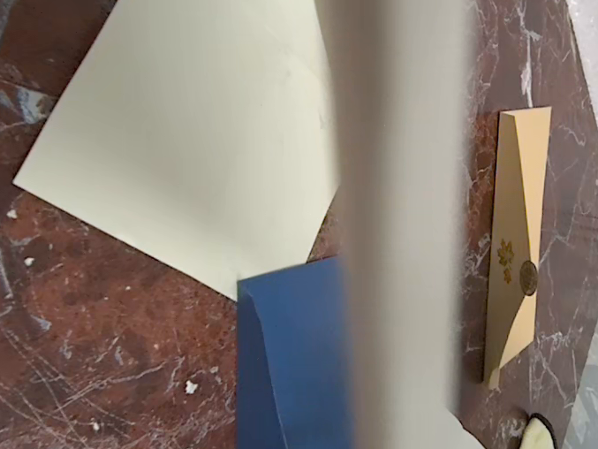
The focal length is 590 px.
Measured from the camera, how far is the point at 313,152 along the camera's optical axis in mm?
301

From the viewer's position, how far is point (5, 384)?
0.213 metres

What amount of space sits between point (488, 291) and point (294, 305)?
0.775 ft

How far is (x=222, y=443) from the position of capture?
0.940ft

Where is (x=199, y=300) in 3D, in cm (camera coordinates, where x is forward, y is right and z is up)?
(26.5, -4.0, -3.1)

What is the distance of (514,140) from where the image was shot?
441 mm

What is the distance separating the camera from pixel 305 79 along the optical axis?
28.9 cm

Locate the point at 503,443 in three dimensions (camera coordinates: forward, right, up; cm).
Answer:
(56.1, 20.5, -20.4)

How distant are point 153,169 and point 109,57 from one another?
40mm

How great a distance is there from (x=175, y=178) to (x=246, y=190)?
3.8 centimetres

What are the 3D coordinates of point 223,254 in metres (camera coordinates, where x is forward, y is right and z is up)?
(0.269, -0.030, -0.013)

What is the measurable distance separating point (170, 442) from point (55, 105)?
136mm

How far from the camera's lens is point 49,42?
0.679ft

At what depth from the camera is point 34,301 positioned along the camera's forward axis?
0.215 meters

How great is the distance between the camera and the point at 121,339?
24.1 centimetres

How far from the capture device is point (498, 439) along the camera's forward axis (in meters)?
0.549
